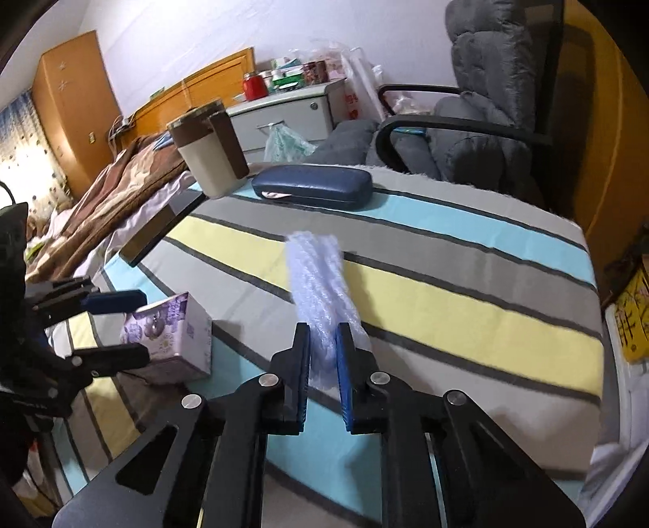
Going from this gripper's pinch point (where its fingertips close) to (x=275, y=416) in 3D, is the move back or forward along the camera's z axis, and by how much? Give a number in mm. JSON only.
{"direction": "back", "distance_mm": 64}

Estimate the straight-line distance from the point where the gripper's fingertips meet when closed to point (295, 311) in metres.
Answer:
0.059

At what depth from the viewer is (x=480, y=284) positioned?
0.161 m

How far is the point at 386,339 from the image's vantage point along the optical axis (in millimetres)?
153

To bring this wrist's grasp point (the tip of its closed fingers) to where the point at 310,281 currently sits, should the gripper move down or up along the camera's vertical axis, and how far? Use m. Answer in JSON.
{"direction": "up", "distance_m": 0.029}

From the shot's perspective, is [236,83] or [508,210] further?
[236,83]

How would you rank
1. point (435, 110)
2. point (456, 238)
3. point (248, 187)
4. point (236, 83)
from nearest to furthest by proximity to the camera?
point (456, 238), point (248, 187), point (435, 110), point (236, 83)

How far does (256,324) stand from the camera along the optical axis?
184mm

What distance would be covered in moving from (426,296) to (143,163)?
128.7cm

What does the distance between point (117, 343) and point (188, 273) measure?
0.117 m

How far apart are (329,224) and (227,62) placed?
4.103 feet

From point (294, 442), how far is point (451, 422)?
100 mm

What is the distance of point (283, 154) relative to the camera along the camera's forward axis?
714 mm

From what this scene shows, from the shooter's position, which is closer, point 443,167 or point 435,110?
point 443,167

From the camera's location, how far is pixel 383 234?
221 mm

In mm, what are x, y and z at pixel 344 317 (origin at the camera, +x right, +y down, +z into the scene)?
(15, 26, 131)

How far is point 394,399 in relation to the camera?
6.5cm

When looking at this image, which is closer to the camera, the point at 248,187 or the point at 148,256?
the point at 148,256

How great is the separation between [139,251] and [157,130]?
1571 mm

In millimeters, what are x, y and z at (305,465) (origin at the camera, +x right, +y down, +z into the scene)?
(-7, 110, 108)

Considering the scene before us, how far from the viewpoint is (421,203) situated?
0.241m

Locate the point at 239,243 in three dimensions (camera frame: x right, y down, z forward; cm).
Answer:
(-8.4, -2.8, 25.9)

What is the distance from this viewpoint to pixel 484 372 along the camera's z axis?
11.8cm

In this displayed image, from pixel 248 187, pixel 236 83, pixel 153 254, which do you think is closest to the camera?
pixel 153 254

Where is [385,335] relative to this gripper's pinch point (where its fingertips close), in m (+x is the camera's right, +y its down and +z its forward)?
(0.043, 0.007, 0.026)

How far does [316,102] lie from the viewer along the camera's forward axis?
625mm

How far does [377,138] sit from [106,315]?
44.5 cm
